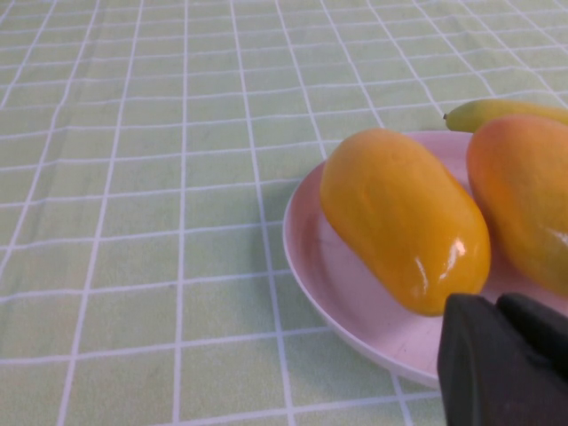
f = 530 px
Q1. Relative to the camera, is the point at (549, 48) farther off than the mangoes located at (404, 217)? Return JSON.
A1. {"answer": true}

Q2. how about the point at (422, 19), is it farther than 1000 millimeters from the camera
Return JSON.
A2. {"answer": false}

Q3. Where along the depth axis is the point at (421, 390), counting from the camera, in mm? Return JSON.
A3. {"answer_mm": 232}

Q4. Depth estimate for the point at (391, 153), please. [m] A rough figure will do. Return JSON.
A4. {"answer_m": 0.26}

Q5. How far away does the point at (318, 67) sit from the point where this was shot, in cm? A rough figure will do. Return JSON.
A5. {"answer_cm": 46}

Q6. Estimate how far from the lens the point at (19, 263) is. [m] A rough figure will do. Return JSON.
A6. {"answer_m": 0.30}

